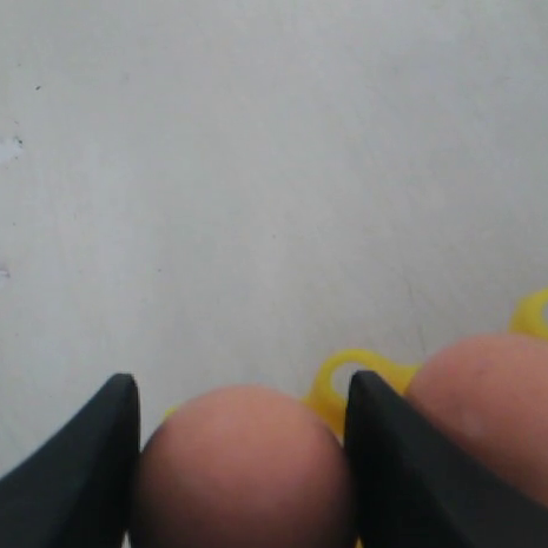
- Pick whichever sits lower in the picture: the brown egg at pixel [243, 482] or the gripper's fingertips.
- the brown egg at pixel [243, 482]
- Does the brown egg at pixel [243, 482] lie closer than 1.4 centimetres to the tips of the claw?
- no
